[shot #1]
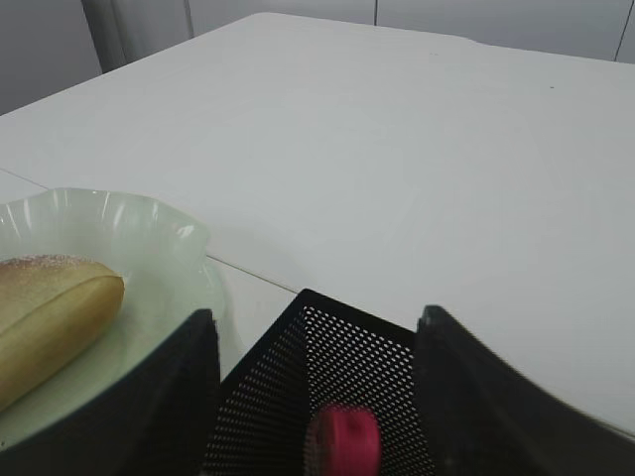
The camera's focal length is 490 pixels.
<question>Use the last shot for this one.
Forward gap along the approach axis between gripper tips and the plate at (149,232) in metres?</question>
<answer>0.203</answer>
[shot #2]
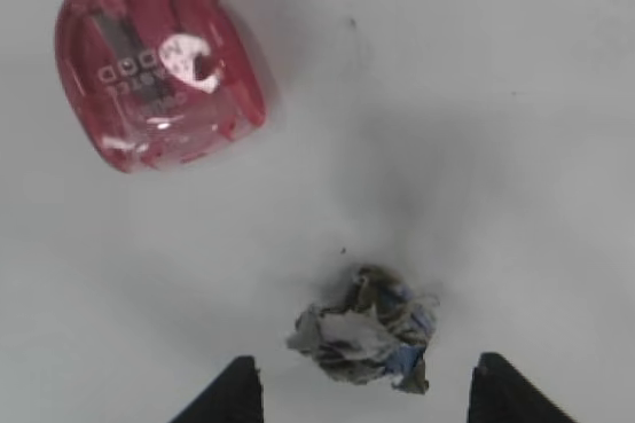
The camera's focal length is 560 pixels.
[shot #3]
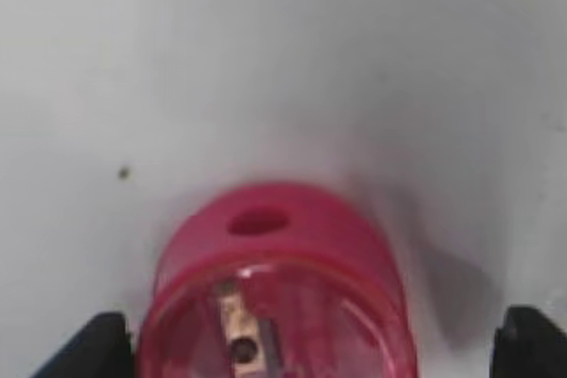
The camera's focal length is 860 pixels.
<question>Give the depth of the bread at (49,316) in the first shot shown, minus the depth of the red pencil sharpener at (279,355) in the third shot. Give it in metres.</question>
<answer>0.152</answer>
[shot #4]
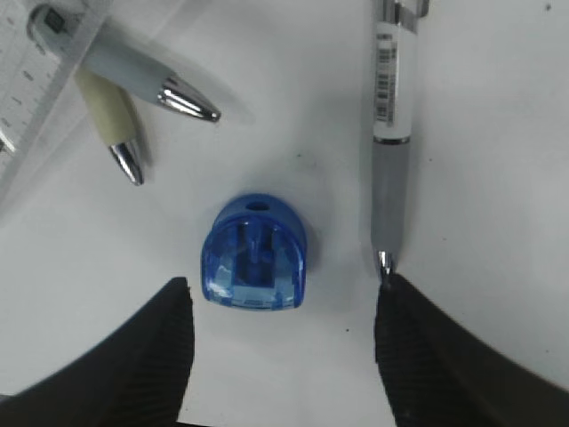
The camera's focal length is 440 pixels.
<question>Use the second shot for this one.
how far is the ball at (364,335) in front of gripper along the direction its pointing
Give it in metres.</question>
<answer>0.007</answer>
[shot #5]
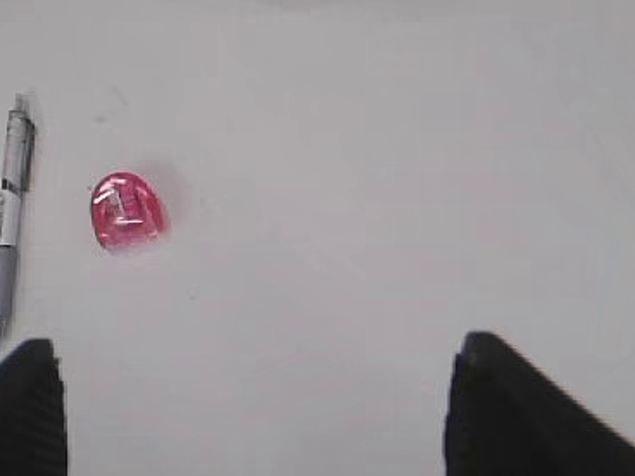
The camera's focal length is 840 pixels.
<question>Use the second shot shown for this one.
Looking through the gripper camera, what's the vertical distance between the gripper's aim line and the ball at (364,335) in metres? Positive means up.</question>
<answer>0.005</answer>
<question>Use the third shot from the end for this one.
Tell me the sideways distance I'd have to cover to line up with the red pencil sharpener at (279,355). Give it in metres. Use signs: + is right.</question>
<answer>-0.004</answer>
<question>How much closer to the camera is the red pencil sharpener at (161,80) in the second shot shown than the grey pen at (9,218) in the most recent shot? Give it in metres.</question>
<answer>0.366</answer>
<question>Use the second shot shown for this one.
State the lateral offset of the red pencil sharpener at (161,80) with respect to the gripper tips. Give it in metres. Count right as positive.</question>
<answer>-0.041</answer>
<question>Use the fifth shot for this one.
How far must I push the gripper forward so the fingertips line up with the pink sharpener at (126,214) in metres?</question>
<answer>0.321</answer>
